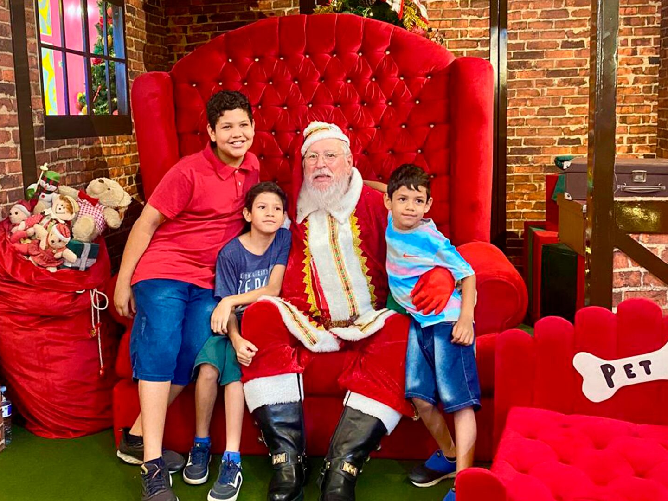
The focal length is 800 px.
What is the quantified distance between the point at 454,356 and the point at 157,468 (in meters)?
1.14

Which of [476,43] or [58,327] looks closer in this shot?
[58,327]

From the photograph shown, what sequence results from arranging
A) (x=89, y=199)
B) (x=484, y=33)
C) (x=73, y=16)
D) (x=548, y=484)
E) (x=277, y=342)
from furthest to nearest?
(x=484, y=33)
(x=73, y=16)
(x=89, y=199)
(x=277, y=342)
(x=548, y=484)

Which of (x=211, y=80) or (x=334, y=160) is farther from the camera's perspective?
(x=211, y=80)

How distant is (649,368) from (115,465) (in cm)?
204

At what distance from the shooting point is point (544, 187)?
6017 mm

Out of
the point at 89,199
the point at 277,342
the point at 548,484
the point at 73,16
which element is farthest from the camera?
the point at 73,16

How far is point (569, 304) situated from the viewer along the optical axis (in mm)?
4482

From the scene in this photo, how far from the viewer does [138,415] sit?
3241 millimetres

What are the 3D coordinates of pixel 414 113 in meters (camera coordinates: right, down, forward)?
(0.39, -0.66, 3.89)

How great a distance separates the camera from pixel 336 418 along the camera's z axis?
3.13 meters

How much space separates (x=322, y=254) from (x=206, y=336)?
554 millimetres

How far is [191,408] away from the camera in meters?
3.20

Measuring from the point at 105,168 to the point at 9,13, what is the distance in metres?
1.34

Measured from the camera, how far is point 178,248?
3.23m

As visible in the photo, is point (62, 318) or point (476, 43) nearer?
point (62, 318)

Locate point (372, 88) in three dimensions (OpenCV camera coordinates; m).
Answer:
(0.19, -0.80, 3.95)

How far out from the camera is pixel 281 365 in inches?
115

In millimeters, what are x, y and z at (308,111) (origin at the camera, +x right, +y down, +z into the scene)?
(-126, -691, 3965)

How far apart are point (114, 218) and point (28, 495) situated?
1309 millimetres

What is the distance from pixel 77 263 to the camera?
135 inches

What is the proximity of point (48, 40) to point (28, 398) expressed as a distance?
1898 millimetres

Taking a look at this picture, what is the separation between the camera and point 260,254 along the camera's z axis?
3214 mm
